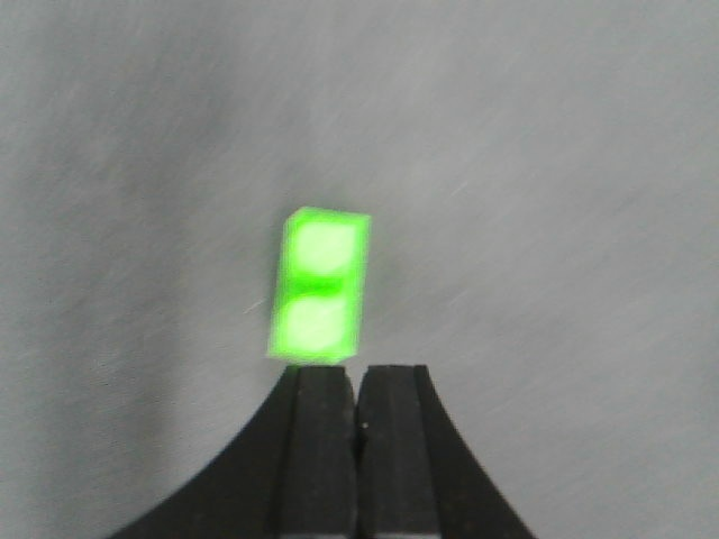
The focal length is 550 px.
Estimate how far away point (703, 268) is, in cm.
26.8
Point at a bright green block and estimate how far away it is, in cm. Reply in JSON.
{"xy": [320, 286], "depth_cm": 25.3}
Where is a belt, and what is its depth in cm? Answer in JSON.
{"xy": [562, 168], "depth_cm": 26.9}
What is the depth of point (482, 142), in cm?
26.9
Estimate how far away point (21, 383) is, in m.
0.264
